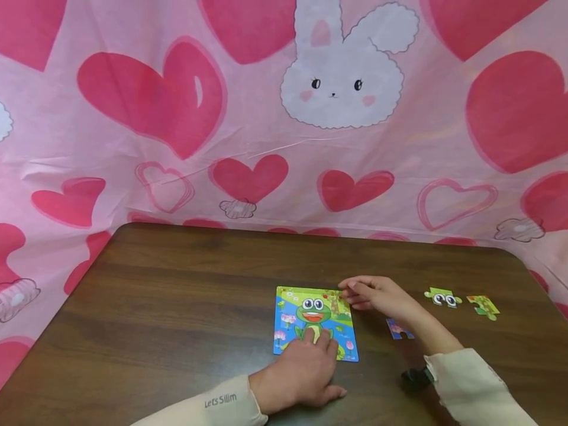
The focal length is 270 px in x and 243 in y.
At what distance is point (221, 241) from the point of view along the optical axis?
71.3 centimetres

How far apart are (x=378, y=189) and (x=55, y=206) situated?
65.5cm

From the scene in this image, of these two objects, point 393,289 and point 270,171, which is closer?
point 393,289

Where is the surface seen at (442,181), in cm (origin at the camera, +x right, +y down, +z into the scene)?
(31.1, -7.0, 58.1)

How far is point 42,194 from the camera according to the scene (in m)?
0.461

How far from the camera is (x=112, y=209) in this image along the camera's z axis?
607mm

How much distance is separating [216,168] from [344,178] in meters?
0.258

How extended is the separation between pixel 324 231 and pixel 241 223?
0.213m

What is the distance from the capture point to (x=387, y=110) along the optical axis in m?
0.444

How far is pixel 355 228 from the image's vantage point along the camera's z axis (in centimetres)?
70.0

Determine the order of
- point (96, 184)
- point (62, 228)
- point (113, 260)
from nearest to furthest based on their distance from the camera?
point (62, 228)
point (96, 184)
point (113, 260)

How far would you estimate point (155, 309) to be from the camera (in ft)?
1.746

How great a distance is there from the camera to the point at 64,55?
33.4cm

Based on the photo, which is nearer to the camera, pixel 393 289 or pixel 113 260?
pixel 393 289

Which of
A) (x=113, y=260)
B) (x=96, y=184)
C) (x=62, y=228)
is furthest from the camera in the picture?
(x=113, y=260)

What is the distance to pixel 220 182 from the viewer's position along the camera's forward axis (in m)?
0.570

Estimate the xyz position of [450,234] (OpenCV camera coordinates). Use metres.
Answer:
(0.392, 0.056, 0.700)

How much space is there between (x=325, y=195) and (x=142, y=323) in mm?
468

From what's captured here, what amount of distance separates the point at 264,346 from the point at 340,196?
1.193ft

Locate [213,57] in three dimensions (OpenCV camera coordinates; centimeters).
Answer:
(-10.0, -24.5, 37.8)

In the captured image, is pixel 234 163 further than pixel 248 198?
No

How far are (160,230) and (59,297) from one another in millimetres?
270

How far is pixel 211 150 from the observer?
19.43 inches
